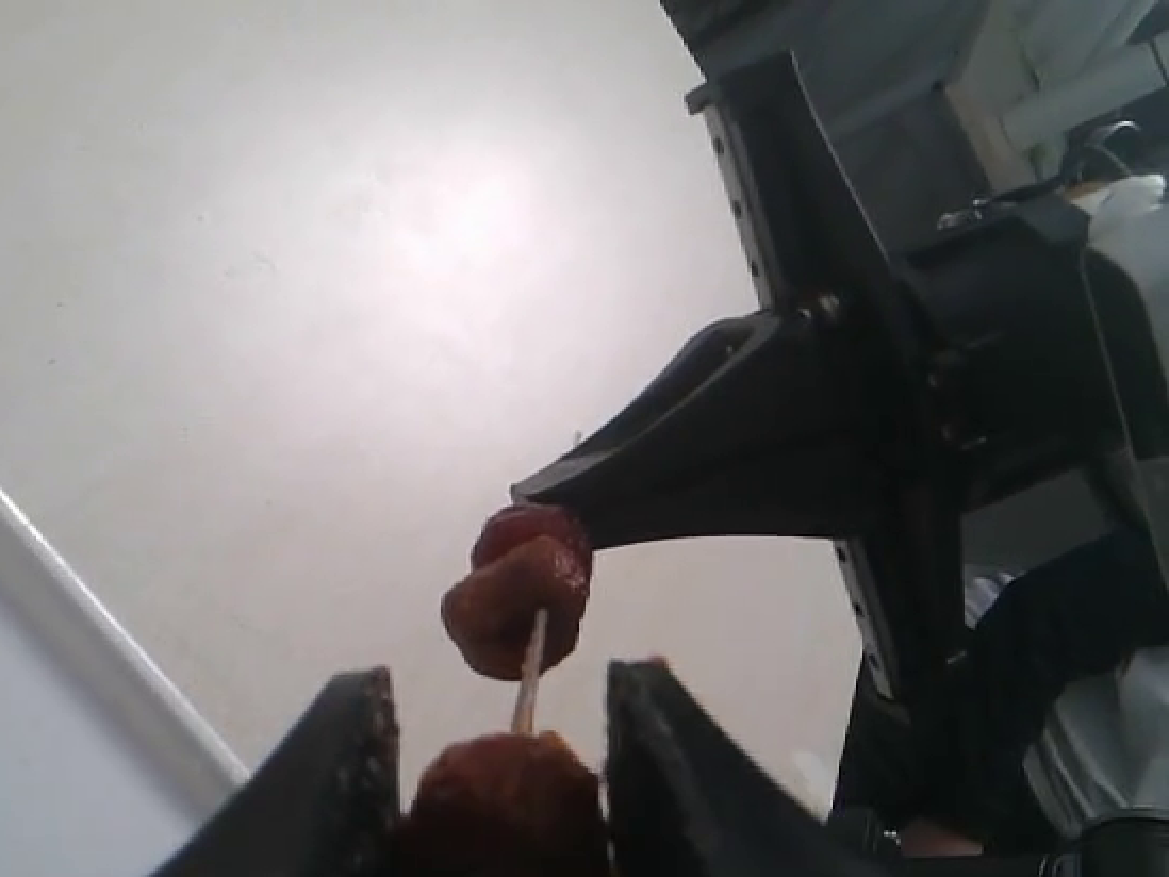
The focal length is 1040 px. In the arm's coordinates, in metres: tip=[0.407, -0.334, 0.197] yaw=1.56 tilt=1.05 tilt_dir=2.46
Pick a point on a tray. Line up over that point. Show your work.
Tray: pixel (7, 765)
Spot straight below the gripper: (499, 742)
Offset right in the image ~ 0.038 m, ignoring height (the point only appears left of the landing spot because of the viewpoint)
Offset up in the image ~ 0.017 m, ignoring height (the point only appears below the landing spot because of the viewpoint)
Image right, in the arm's axes = (cos(yaw), sin(yaw)) = (cos(1.56), sin(1.56)) = (0.011, 1.000)
Image up, in the arm's axes = (-sin(yaw), cos(yaw)) = (-1.000, 0.011)
Move = offset right * image right + offset up * image up = 0.038 * (0.011, 1.000) + 0.017 * (-1.000, 0.011) = (-0.017, 0.038) m
Goal = tip + move = (0.407, -0.334) + (-0.017, 0.038) = (0.390, -0.296) m
Distance to move = sqrt((-0.017)**2 + 0.038**2) = 0.042 m
Lined up before the move (within 0.02 m)? 0.042 >= 0.02, so no
